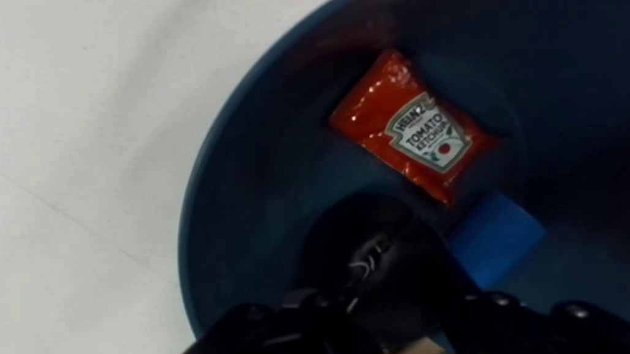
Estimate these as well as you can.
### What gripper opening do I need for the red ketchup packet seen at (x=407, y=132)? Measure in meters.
The red ketchup packet seen at (x=407, y=132): about 0.031 meters.

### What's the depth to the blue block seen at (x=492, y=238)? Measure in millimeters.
The blue block seen at (x=492, y=238) sits about 190 millimeters away.

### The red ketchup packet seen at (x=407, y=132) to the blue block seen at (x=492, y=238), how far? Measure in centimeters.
Around 6.0 centimeters.

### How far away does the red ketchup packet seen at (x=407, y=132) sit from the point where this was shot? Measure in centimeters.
Maybe 17.6 centimeters.

